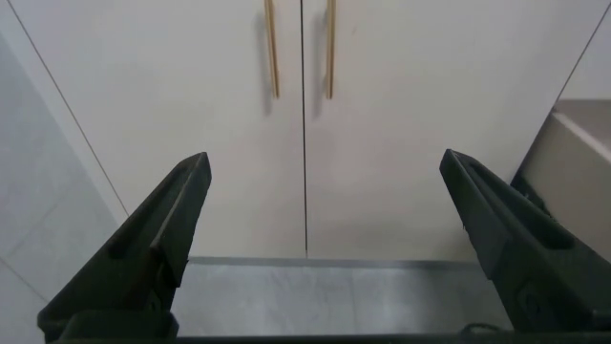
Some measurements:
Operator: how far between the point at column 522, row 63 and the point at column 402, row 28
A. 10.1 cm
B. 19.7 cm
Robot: B
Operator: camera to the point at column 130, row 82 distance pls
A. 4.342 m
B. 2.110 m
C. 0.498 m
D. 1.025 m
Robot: C
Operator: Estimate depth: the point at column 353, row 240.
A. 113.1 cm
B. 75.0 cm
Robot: B
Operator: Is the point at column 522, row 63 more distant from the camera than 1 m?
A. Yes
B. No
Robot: B
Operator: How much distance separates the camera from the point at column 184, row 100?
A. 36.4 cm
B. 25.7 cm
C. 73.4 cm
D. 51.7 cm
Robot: D
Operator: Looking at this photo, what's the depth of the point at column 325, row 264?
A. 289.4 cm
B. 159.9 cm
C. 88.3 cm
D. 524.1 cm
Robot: C
